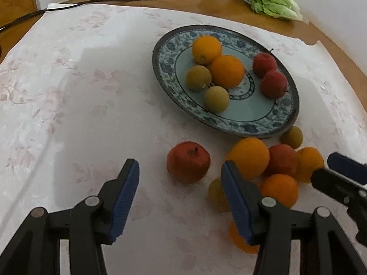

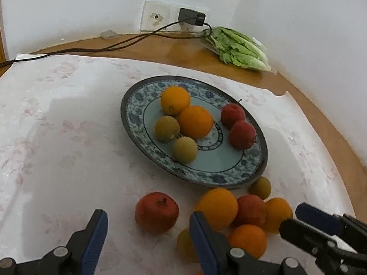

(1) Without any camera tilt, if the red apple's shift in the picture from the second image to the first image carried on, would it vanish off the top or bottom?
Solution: top
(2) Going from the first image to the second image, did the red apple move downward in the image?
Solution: yes
